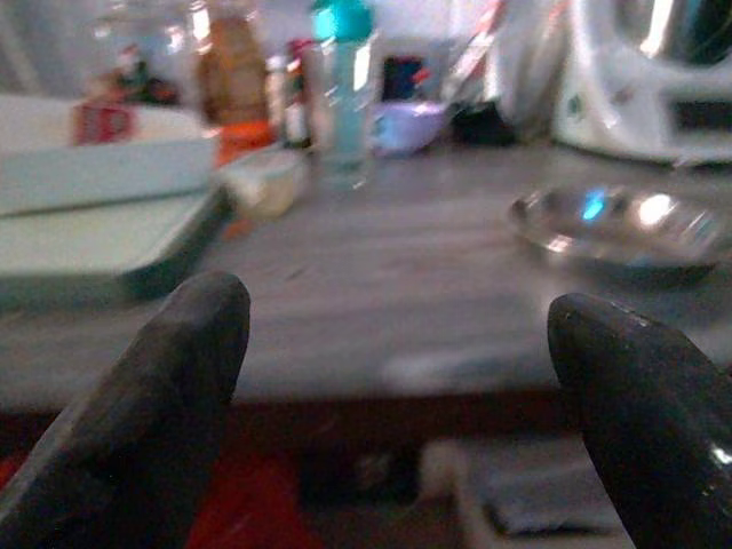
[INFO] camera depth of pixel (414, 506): 95 centimetres
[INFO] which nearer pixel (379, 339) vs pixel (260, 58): Pixel (379, 339)
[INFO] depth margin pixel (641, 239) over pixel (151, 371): 28 centimetres
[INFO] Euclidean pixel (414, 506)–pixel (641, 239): 79 centimetres
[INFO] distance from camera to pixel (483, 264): 32 centimetres
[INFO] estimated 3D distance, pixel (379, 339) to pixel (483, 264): 11 centimetres
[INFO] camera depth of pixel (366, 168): 52 centimetres
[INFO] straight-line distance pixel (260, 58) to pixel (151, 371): 74 centimetres
